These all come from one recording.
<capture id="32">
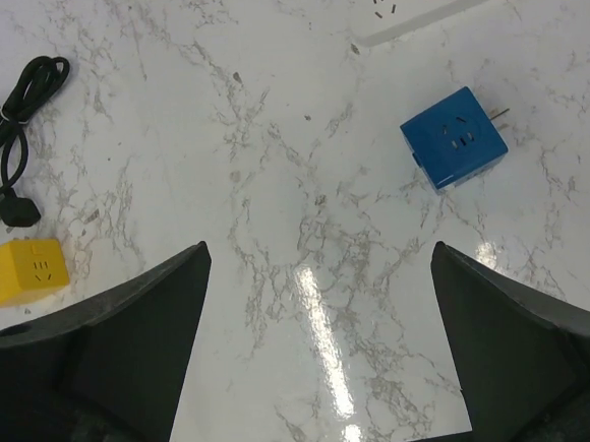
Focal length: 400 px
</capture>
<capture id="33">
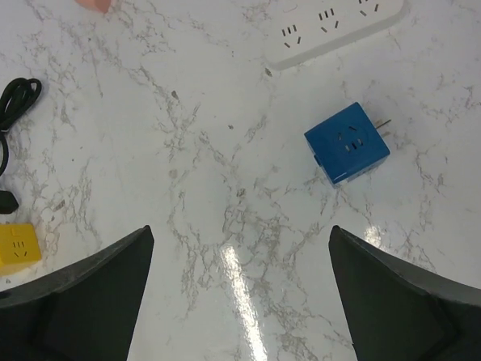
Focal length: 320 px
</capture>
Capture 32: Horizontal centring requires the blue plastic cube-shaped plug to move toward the left.
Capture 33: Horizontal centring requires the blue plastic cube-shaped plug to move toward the left.
